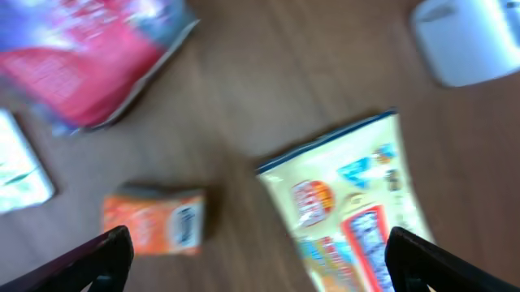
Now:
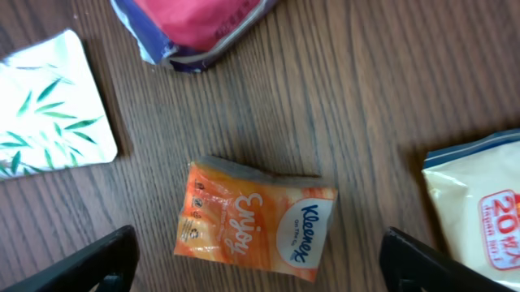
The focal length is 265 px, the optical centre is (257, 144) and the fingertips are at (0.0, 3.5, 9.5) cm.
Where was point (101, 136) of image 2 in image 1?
[35, 184]
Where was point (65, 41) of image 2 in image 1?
out of view
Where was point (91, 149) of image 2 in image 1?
[30, 194]
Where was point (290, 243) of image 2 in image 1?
[177, 233]
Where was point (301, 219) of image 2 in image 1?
[182, 217]
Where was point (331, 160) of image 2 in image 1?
[206, 174]
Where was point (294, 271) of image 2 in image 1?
[182, 250]
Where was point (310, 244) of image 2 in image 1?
[190, 232]
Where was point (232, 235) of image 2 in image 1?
[140, 235]
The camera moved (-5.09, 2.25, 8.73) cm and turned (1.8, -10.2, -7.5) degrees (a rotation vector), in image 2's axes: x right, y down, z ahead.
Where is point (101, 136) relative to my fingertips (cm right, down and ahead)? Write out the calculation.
Same point in image 1: (35, 184)
Lens distortion: small
With the camera's turn undone = (35, 184) rotated by (-1.8, 10.2, 7.5) degrees = (102, 164)
Disparity in y = 164 - 136 = 28 px
Pixels from centre = 164 - 144 = 20 px
Depth = (focal length * move down - pixels from centre * move ahead) / disparity = (265 * 2.25 - 20 * 8.73) / 28 = (596.25 - 174.6) / 28 = 421.65 / 28 = 15.1 cm
Right of the camera ≈ -9.1 cm
Down from the camera ≈ -0.5 cm
From the fingertips = (right, down, depth) - fingertips = (-9.1, -0.5, 15.1) - (0.0, 3.5, 9.5) = (-9.1, -4.0, 5.6) cm
Between the fingers? no
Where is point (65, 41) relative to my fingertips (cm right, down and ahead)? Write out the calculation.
Same point in image 1: out of view, so can't triangulate
Depth by eye ≈ 14.9 cm
Right of the camera ≈ -11.0 cm
Down from the camera ≈ -5.9 cm
From the fingertips = (right, down, depth) - fingertips = (-11.0, -5.9, 14.9) - (0.0, 3.5, 9.5) = (-11.0, -9.4, 5.4) cm
Between the fingers? no
